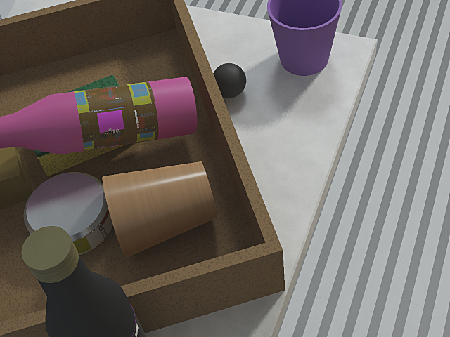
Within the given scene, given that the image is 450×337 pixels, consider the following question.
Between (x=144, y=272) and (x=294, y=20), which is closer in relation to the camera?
(x=144, y=272)

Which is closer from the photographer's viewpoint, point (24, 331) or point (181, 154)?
point (24, 331)

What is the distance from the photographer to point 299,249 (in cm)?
64.4

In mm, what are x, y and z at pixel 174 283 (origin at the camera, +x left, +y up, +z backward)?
(42, -95, -552)

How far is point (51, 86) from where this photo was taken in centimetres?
80.8

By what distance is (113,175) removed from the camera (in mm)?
626

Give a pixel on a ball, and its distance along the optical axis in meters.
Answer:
[230, 80], 0.741 meters

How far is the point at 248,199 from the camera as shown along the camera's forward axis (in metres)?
0.60

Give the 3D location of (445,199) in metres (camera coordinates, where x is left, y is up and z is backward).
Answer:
(-0.579, -0.082, -1.750)

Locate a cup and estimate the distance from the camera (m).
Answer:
(304,43), 0.729 m

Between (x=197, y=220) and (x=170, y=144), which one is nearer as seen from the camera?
(x=197, y=220)

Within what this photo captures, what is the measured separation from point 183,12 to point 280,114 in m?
0.16

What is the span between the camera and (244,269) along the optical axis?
0.57 meters

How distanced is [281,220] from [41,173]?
0.27 meters

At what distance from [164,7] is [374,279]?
1.04m

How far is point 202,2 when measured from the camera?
7.633 feet

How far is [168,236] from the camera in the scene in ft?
2.05

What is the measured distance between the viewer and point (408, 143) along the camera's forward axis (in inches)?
73.69

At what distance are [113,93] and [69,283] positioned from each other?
0.931 feet
